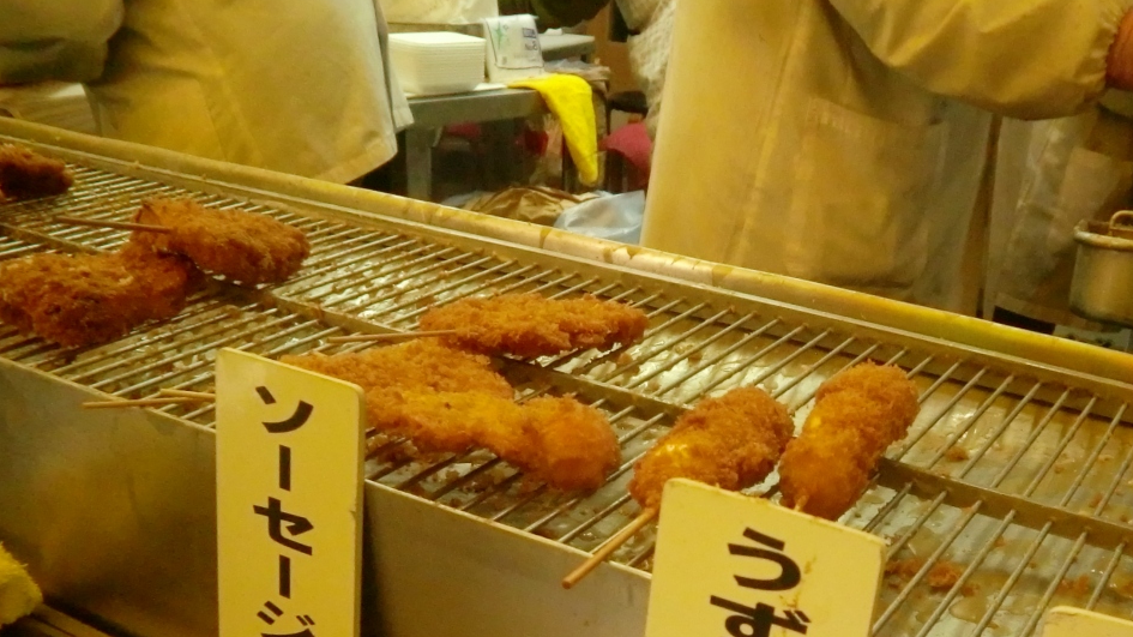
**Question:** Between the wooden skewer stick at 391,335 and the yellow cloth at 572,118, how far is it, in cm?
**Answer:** 116.2 centimeters

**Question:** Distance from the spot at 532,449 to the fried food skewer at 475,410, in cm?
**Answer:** 3.0 centimeters

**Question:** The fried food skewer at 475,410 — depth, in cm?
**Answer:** 55.2 centimeters

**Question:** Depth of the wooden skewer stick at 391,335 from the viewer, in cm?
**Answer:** 63.6 centimeters

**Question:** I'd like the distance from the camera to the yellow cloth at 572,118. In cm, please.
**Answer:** 172.8 centimeters

